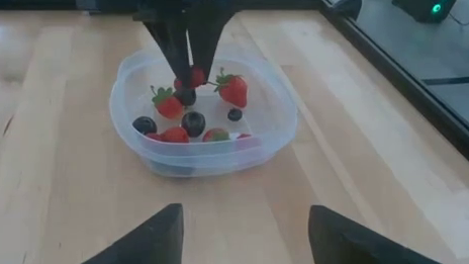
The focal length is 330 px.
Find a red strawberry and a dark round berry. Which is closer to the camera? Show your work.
Red strawberry: pixel (232, 87), depth ≈ 36.4 cm
Dark round berry: pixel (192, 122), depth ≈ 32.6 cm
Depths: 32.6 < 36.4
Closer to the camera: dark round berry
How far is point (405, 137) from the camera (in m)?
0.381
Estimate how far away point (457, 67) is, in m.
2.270
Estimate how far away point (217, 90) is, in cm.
37.7
